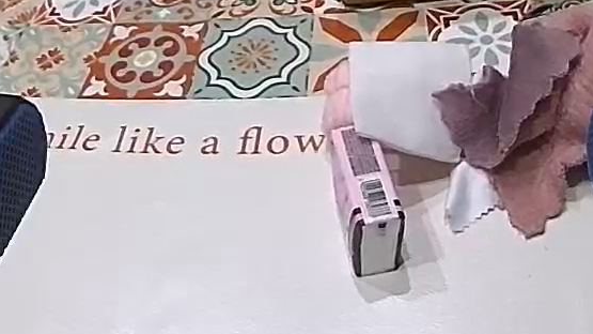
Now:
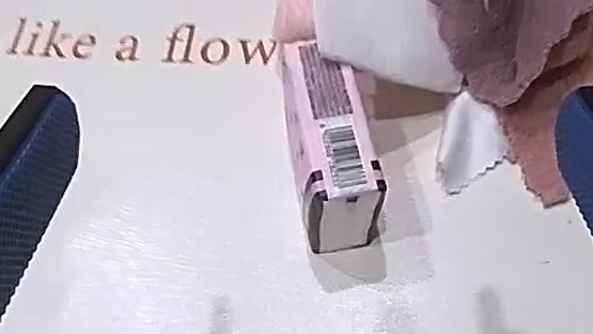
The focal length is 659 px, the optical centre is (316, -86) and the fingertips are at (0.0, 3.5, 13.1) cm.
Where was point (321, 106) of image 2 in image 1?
[358, 167]
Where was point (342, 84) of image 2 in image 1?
[373, 152]
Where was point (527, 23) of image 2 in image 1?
[505, 108]
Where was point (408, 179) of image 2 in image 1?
[425, 224]
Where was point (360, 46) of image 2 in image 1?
[386, 130]
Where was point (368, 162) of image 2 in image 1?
[391, 200]
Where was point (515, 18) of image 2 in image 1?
[497, 106]
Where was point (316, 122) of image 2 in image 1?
[355, 177]
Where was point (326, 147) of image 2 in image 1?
[362, 192]
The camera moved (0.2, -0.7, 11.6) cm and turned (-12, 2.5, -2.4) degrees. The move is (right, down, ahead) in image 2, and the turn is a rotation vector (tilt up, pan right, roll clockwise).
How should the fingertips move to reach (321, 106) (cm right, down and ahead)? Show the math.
Match in image 1: (358, 167)
Lens distortion: too large to triangulate
Depth ≈ 23.2 cm
Right of the camera ≈ 0.2 cm
Down from the camera ≈ 7.0 cm
Offset = (right, down, depth) - fingertips = (0.2, 7.0, 23.2) - (0.0, 3.5, 13.1) = (0.2, 3.5, 10.1) cm
Between the fingers? no
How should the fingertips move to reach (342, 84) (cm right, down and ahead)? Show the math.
Match in image 1: (373, 152)
Lens distortion: too large to triangulate
Depth ≈ 24.1 cm
Right of the camera ≈ 1.0 cm
Down from the camera ≈ 6.4 cm
Offset = (right, down, depth) - fingertips = (1.0, 6.4, 24.1) - (0.0, 3.5, 13.1) = (1.0, 2.9, 11.0) cm
Between the fingers? no
